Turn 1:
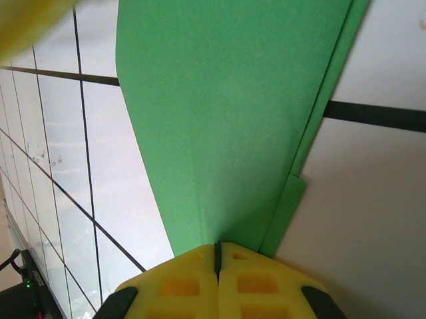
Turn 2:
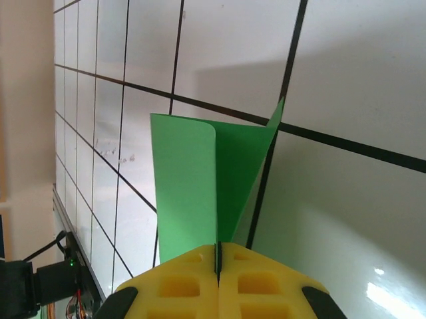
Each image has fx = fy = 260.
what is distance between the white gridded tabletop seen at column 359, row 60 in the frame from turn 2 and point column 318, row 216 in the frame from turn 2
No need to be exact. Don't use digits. Six centimetres
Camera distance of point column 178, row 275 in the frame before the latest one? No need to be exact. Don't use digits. Seven centimetres
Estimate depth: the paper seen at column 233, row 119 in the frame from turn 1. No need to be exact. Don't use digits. Eight centimetres
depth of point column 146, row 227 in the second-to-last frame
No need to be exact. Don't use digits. Fourteen centimetres
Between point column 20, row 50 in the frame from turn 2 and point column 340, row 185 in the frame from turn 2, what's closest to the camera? Point column 340, row 185 in the frame from turn 2
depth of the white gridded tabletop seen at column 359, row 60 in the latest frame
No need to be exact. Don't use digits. Ten centimetres
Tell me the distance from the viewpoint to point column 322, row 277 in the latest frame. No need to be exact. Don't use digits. Eleven centimetres
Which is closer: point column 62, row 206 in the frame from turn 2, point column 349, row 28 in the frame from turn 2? Point column 349, row 28 in the frame from turn 2
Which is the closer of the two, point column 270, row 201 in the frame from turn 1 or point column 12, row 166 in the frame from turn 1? Point column 270, row 201 in the frame from turn 1
